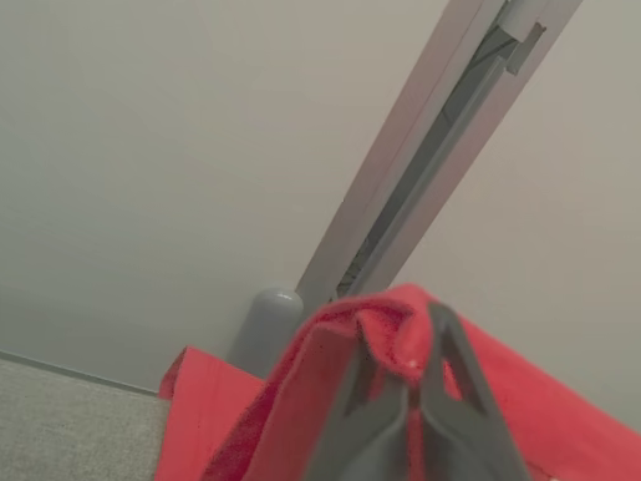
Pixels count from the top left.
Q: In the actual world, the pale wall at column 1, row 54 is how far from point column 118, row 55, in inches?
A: Best guess: 2.5 in.
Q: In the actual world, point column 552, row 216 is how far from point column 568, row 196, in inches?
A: Best guess: 0.8 in.
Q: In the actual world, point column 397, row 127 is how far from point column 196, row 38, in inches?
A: Best guess: 5.2 in.
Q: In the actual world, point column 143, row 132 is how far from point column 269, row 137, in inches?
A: Best guess: 3.0 in.
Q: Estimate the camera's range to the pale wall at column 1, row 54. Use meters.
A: Close to 0.378 m.
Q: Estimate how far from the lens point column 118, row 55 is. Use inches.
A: 14.8 in, roughly.
